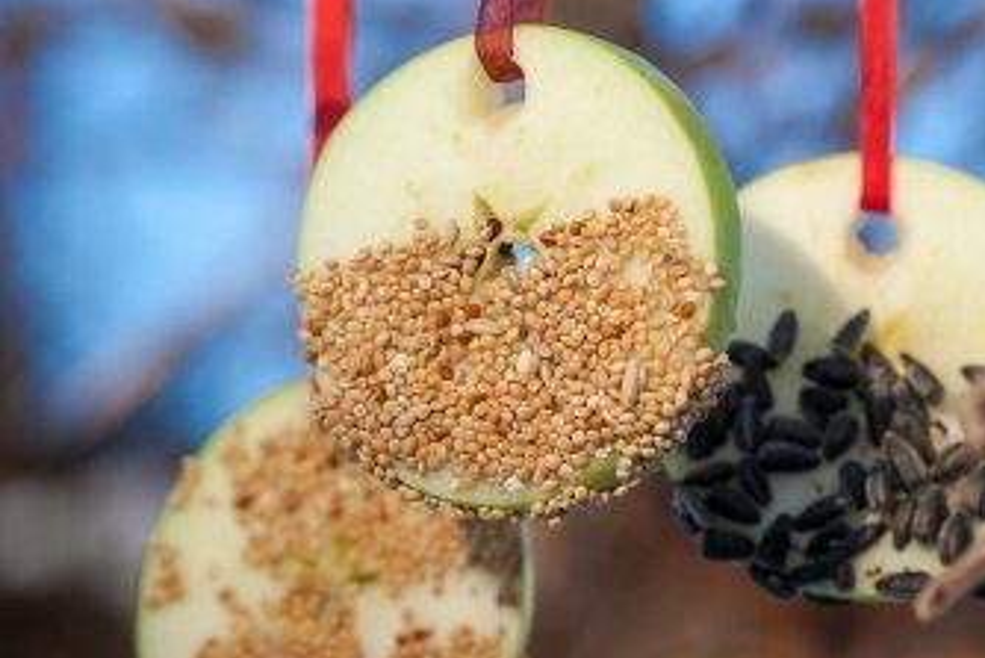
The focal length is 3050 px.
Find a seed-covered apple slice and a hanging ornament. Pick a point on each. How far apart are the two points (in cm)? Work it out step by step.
Seed-covered apple slice: at (520, 275), depth ~ 49.3 cm
Hanging ornament: at (883, 349), depth ~ 54.0 cm
Gap in the image plane ~ 6.5 cm
Depth gap = 54.0 - 49.3 = 4.7 cm
Total distance = sqrt(gap in the image plane**2 + depth gap**2) = sqrt(6.5**2 + 4.7**2) = 8.0 cm
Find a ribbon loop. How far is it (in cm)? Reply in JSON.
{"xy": [877, 10], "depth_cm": 54.6}
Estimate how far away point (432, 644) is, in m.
0.559
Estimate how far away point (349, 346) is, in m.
0.495
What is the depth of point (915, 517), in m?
0.530
